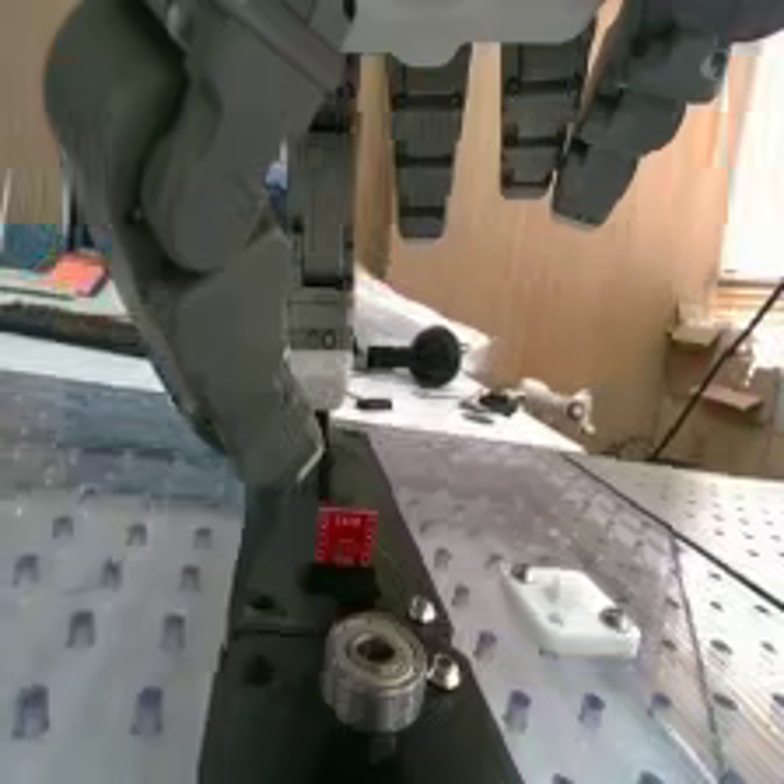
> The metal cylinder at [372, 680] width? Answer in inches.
I'd put it at 0.9in.
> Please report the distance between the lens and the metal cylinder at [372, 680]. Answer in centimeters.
The depth is 9.9cm.
